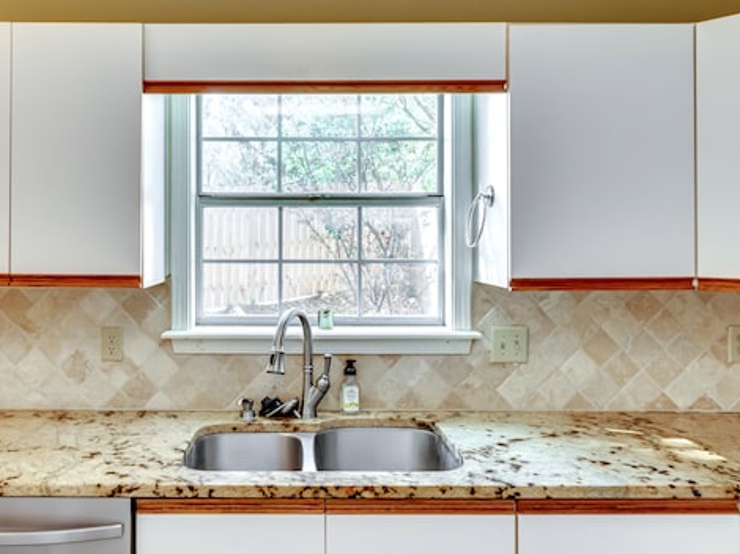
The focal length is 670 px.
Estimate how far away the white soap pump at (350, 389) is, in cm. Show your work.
Edge pixels: (350, 358), (350, 413)
Actual size: about 17.8 cm
Size in pixels = 413 - 358 = 55 px
Distance from the camera = focal length * actual size / size in pixels = 670 * 17.8 / 55 = 216.8 cm
